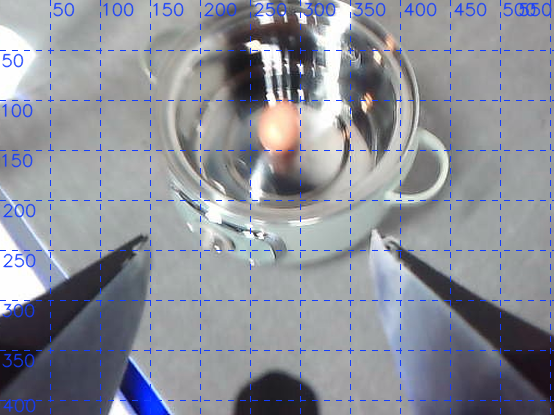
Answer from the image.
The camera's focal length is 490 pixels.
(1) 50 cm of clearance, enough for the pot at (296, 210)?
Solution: yes
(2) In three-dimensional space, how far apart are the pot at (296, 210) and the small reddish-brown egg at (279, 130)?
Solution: 10.8 cm
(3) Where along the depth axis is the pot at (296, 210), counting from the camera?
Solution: 39.2 cm
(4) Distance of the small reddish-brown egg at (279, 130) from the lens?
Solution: 47.5 cm
